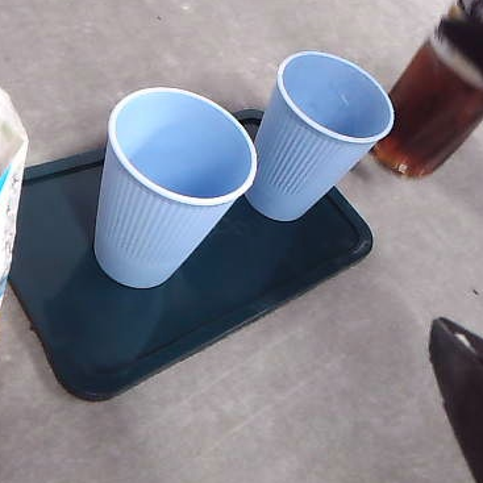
The side-to-side move that centers the gripper on the blue cup @ x=328, y=112 is 8.5 cm to the right.
The sideways correction needed to align the end effector with the tray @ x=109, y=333 is 6.2 cm to the left.
From where the picture was taken, the blue cup @ x=328, y=112 is about 44.2 cm away.
Looking down the gripper's axis, the fingertips are behind the tray by 20.3 cm.
